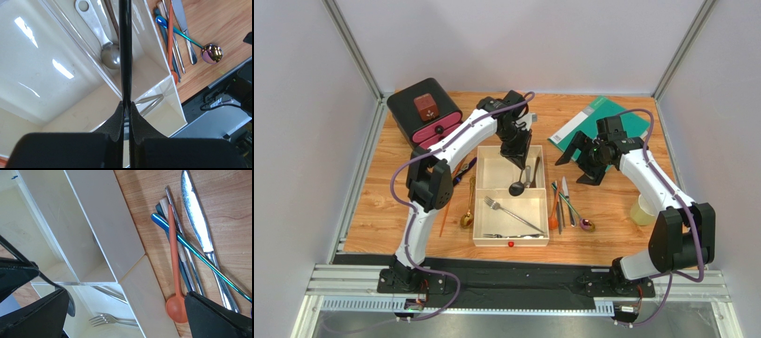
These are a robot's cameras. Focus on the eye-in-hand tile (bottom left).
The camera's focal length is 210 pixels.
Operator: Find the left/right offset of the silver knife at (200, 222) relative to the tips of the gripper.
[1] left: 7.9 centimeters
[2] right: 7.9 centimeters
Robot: [2]
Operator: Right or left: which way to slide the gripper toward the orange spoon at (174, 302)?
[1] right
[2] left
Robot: [1]
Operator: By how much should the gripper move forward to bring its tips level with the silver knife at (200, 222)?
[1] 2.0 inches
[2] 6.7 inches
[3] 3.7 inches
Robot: [3]
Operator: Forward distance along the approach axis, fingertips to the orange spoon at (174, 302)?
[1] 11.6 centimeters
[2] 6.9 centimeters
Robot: [2]
